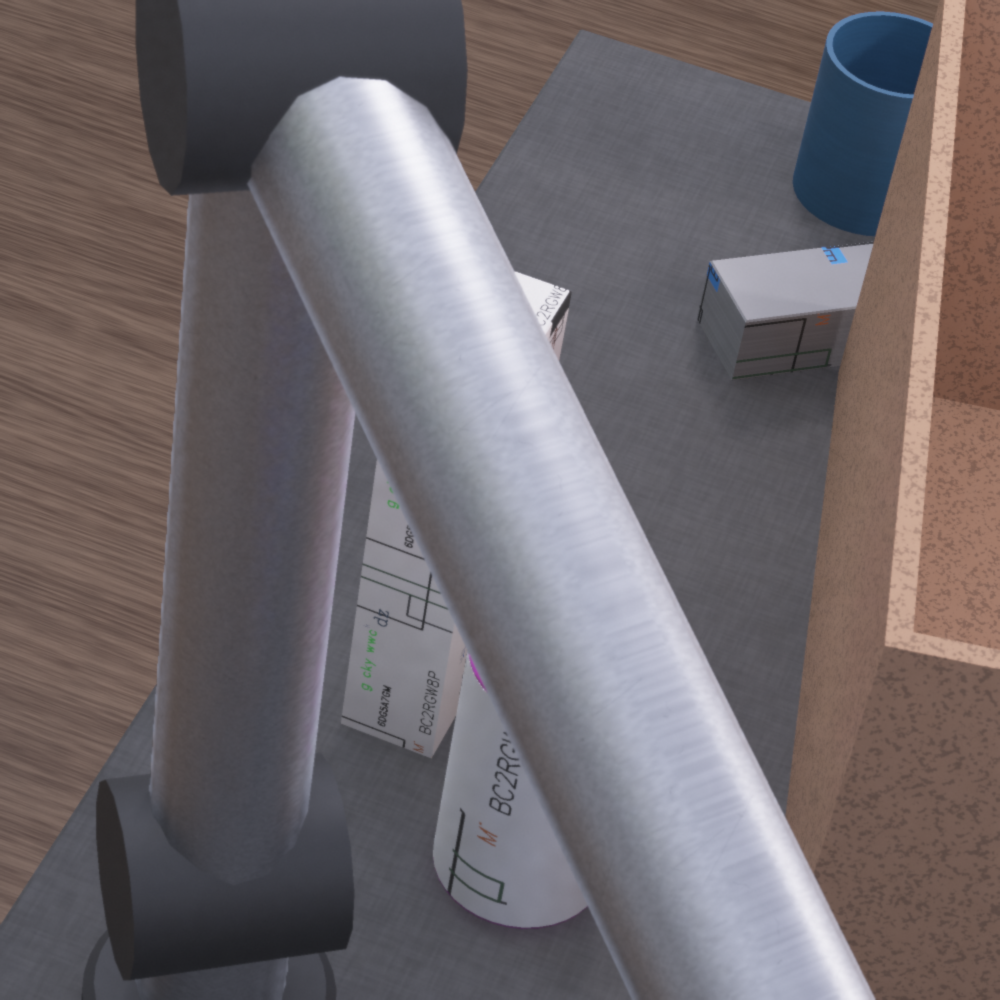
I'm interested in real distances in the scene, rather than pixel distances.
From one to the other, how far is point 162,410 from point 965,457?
989mm

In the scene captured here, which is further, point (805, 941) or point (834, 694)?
point (834, 694)

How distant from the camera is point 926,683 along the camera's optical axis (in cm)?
96.8

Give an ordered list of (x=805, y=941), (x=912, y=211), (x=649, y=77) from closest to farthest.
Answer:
(x=805, y=941), (x=912, y=211), (x=649, y=77)

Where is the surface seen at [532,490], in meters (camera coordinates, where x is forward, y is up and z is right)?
(0.735, 0.002, 0.008)

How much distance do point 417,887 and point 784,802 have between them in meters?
0.157

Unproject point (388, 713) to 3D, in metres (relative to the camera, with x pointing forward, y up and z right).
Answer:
(1.187, -0.084, -0.044)

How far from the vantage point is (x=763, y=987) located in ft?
2.292

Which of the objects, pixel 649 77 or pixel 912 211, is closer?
pixel 912 211

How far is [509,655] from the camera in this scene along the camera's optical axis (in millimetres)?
732

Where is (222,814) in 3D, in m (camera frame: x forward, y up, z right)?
(0.960, -0.100, -0.088)

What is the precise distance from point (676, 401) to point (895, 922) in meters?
0.381

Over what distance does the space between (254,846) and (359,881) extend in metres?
0.177

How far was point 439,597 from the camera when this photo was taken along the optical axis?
1136mm

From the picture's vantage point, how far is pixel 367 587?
1.147 metres

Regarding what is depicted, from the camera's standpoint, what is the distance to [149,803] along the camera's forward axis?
98.7 cm

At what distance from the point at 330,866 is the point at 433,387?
11.45 inches

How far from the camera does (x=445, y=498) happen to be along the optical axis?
0.741m

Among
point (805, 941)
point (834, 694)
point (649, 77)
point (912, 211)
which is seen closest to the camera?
point (805, 941)

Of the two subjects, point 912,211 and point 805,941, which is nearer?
point 805,941

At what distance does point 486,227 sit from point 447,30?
5.2cm

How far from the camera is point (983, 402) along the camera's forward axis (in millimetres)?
1390

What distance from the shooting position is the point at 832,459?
4.367ft
